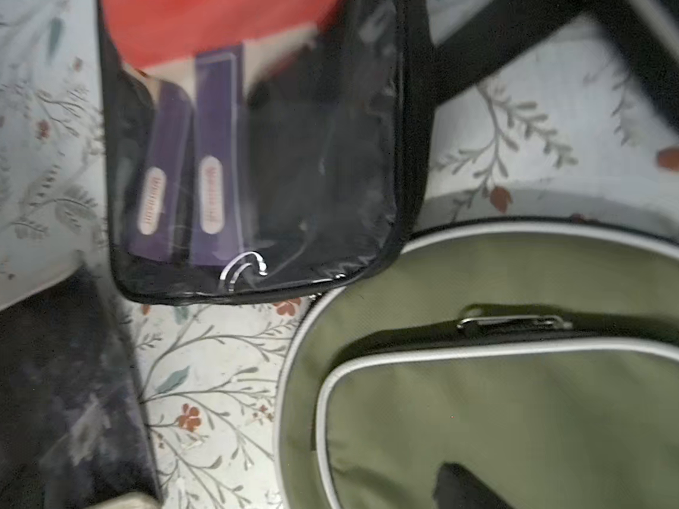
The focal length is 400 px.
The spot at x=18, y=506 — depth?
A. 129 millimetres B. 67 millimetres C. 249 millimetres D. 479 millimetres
B.
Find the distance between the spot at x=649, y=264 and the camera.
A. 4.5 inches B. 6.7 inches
B.
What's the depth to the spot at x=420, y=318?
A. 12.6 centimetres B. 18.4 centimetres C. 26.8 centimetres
B.
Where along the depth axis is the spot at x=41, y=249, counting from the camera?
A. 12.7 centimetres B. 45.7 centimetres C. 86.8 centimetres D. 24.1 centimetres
D.
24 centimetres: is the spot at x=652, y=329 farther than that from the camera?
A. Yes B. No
B.
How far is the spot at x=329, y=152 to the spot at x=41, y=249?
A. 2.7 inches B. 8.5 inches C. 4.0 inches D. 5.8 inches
B.
